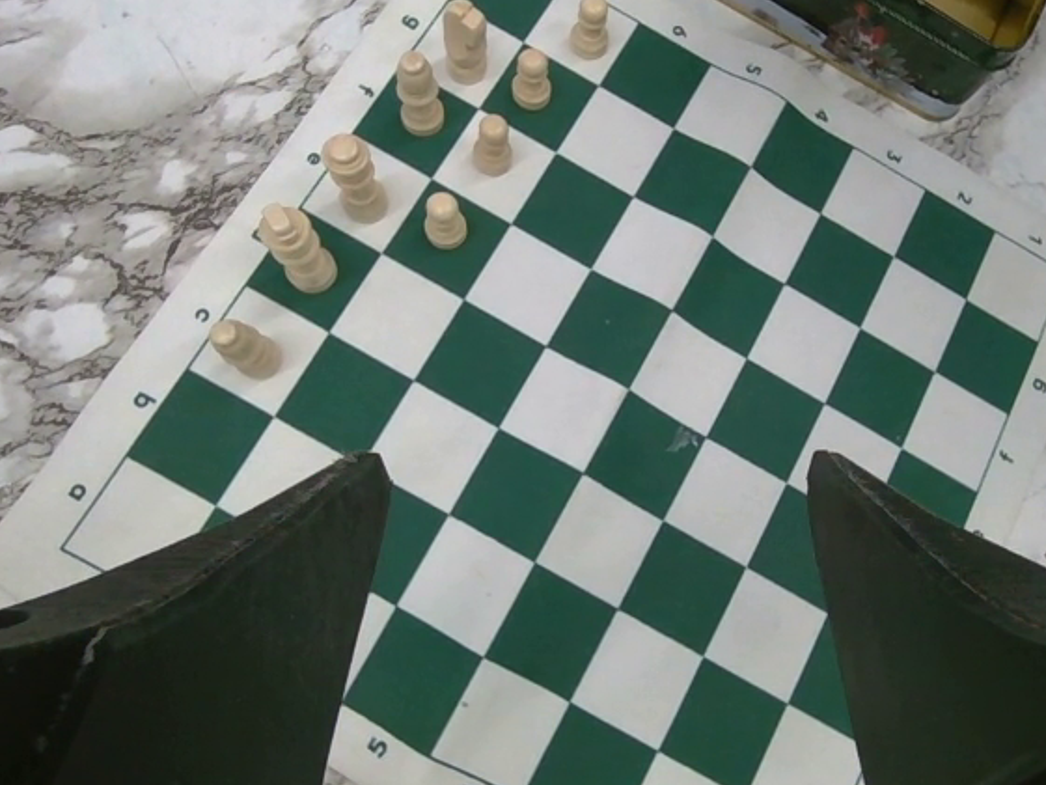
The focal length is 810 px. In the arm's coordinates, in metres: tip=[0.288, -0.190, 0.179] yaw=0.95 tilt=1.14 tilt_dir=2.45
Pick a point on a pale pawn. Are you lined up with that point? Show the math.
Pale pawn: pixel (245, 347)
Where the gripper would land if lowered vertically: (551, 529)
Offset right in the picture ≈ -0.106 m
Offset up in the picture ≈ 0.057 m
Picture right, in the arm's axes = (cos(yaw), sin(yaw)) = (cos(0.95), sin(0.95)) = (0.582, 0.813)
Picture up, in the arm's axes = (-sin(yaw), cos(yaw)) = (-0.813, 0.582)
Move = offset right · picture right + offset up · picture up = -0.106 · (0.582, 0.813) + 0.057 · (-0.813, 0.582) = (-0.108, -0.053) m
New position = tip + move = (0.288, -0.190) + (-0.108, -0.053) = (0.180, -0.243) m
Distance to move = √((-0.108)² + (-0.053)²) = 0.120 m
Lined up (within 0.02 m)? 0.120 ≥ 0.02, so no
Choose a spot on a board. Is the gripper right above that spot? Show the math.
Board: pixel (739, 291)
Where the gripper would land if lowered vertically: (551, 529)
Offset right in the picture ≈ 0.076 m
Offset up in the picture ≈ 0.097 m
Picture right, in the arm's axes = (cos(yaw), sin(yaw)) = (cos(0.95), sin(0.95)) = (0.582, 0.813)
Picture up, in the arm's axes = (-sin(yaw), cos(yaw)) = (-0.813, 0.582)
Move = offset right · picture right + offset up · picture up = 0.076 · (0.582, 0.813) + 0.097 · (-0.813, 0.582) = (-0.035, 0.118) m
New position = tip + move = (0.288, -0.190) + (-0.035, 0.118) = (0.253, -0.072) m
Distance to move = √((-0.035)² + 0.118²) = 0.123 m
Lined up (within 0.02 m)? 0.123 ≥ 0.02, so no
